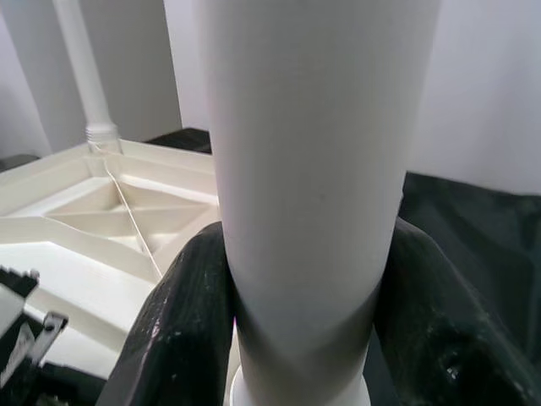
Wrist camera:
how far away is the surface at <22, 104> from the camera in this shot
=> 30.3 inches
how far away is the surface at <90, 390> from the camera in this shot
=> 7.5 inches
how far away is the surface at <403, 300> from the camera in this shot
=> 2.5 inches
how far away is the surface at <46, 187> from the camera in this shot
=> 18.9 inches
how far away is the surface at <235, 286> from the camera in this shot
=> 2.7 inches
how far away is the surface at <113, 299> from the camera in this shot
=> 11.7 inches
